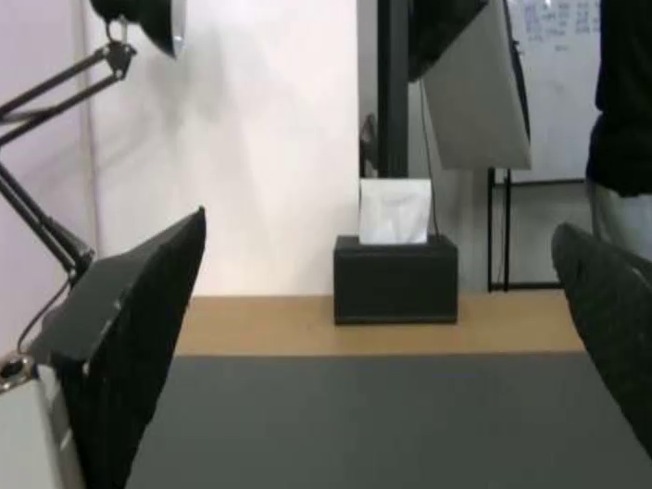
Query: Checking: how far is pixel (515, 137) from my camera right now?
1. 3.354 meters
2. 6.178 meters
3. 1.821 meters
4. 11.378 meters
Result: 3. 1.821 meters
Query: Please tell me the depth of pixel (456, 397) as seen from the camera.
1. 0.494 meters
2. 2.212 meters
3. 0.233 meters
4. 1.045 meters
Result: 1. 0.494 meters
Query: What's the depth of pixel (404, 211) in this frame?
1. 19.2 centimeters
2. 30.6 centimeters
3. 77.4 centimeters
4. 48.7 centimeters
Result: 3. 77.4 centimeters
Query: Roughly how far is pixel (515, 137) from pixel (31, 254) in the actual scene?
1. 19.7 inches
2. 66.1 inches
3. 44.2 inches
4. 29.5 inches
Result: 2. 66.1 inches
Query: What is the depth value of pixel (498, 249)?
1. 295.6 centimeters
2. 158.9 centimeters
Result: 1. 295.6 centimeters
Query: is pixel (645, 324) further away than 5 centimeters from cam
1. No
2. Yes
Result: 2. Yes
